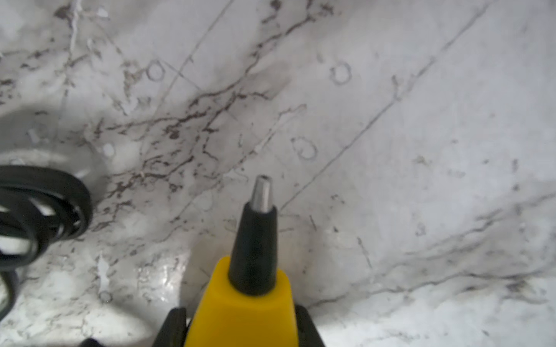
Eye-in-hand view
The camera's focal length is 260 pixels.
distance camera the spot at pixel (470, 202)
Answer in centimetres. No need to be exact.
9 cm.

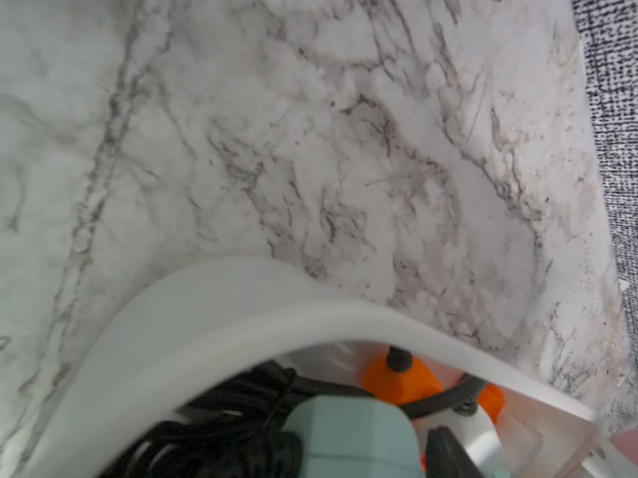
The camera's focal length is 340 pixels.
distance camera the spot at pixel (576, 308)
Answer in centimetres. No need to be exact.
23 cm.

